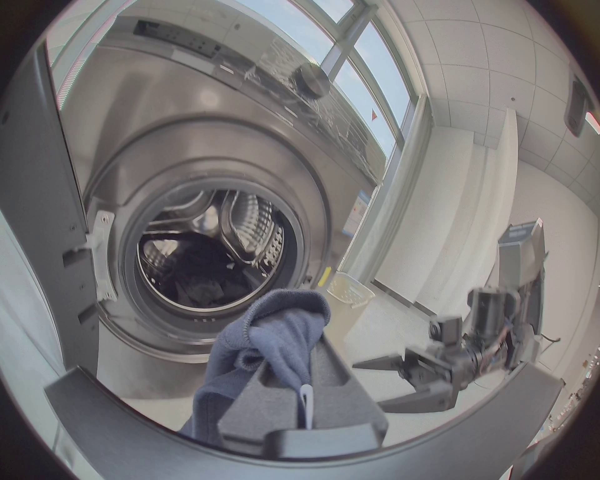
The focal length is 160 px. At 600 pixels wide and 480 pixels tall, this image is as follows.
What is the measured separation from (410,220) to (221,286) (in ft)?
8.191

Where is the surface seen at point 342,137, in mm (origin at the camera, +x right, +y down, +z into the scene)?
(73, -177, 247)

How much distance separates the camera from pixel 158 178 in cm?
14.3

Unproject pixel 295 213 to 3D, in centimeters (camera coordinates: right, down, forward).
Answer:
(-0.7, -4.4, 27.6)

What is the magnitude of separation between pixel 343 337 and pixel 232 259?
2.516 feet

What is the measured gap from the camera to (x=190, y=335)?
0.799 feet

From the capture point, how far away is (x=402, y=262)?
2099mm

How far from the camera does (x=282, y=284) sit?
353 mm

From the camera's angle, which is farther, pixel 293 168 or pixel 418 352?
pixel 293 168

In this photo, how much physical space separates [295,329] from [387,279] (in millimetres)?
2563

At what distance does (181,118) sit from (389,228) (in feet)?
7.055

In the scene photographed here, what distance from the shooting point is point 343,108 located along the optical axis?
235 millimetres

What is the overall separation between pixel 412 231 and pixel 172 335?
2.609m

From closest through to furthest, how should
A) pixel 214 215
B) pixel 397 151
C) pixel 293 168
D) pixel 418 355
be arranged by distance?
1. pixel 418 355
2. pixel 293 168
3. pixel 214 215
4. pixel 397 151

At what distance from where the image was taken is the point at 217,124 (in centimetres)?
15.3

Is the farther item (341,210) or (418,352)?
(341,210)

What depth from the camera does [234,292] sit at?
0.412 meters

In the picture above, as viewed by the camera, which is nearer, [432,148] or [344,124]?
[344,124]

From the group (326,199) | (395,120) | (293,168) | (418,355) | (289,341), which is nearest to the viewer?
(289,341)

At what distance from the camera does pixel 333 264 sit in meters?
0.405

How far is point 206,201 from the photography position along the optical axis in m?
0.420

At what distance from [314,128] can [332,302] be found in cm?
60.2

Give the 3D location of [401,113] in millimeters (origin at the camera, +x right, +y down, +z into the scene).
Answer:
(1338, -1671, 1580)
